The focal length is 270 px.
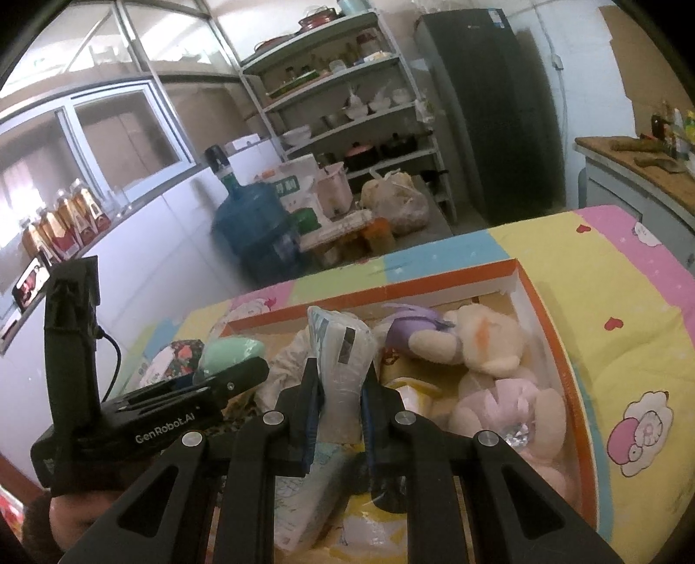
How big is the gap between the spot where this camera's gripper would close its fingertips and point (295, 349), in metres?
0.090

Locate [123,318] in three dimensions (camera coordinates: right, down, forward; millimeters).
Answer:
(-556, 57, 510)

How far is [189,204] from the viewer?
818 millimetres

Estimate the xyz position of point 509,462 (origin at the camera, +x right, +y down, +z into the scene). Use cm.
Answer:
(4.6, 4.6, 5.3)

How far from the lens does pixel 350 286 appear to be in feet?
0.992

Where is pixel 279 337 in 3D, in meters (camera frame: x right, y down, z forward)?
(-0.065, 0.043, 0.271)

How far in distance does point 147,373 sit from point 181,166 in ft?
3.461

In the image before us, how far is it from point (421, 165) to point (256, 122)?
120.3 centimetres

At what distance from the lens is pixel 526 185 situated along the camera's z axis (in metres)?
1.372

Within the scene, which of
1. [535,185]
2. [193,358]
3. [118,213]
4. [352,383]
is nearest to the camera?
[352,383]

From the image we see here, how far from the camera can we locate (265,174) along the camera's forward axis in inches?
43.18

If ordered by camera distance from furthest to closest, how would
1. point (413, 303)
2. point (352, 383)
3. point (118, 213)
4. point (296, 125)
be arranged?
1. point (296, 125)
2. point (118, 213)
3. point (413, 303)
4. point (352, 383)

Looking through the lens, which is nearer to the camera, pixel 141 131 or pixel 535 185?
pixel 141 131

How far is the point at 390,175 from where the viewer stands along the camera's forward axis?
1060 millimetres

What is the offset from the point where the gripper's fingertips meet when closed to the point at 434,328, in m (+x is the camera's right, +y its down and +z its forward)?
(0.053, -0.018, 0.021)

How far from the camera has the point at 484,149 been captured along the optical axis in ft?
4.197

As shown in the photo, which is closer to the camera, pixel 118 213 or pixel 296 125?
pixel 118 213

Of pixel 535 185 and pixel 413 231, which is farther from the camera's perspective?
pixel 535 185

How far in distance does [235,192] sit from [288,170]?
1.163 ft

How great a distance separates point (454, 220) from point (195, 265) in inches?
67.65

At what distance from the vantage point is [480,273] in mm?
189

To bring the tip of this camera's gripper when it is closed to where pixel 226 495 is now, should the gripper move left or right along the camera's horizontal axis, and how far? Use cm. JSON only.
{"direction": "left", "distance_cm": 2.8}

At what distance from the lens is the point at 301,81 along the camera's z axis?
1.309 m

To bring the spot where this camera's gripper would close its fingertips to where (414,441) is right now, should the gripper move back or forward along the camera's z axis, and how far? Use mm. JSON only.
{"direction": "back", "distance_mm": 62}

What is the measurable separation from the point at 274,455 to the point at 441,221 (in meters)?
0.966

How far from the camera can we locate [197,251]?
82.2cm

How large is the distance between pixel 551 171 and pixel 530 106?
1.614ft
